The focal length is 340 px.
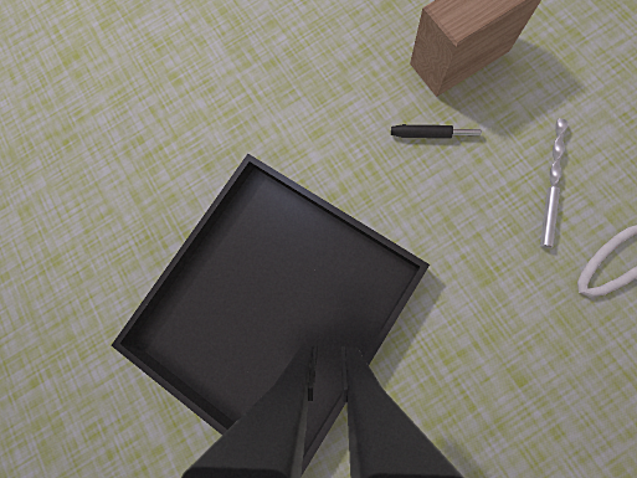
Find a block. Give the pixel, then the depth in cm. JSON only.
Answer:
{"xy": [474, 24], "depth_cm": 17.3}

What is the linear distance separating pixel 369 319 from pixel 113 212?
18.2 cm

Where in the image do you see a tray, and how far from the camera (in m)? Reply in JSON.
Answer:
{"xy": [267, 301], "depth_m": 0.207}

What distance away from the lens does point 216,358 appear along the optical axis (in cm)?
20.5

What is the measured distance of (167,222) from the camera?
0.741 feet

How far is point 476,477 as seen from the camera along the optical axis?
0.18 m

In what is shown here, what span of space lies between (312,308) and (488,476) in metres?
0.13

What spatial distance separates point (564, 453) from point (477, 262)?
108 mm

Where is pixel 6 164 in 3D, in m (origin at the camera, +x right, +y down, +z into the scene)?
(-0.222, -0.054, 0.247)

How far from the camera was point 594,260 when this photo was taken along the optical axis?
7.43 inches

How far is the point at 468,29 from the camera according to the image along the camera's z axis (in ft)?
0.57

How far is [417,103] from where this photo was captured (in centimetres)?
22.0

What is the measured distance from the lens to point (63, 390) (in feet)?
0.70

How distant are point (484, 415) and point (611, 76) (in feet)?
0.73

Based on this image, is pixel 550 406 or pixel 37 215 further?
pixel 37 215

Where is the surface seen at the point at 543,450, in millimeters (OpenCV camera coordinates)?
(120, 112, 180)

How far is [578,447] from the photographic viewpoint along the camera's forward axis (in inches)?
7.04

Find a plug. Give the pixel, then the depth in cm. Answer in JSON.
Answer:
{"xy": [430, 130], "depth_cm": 20.8}

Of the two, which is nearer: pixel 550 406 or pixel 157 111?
pixel 550 406
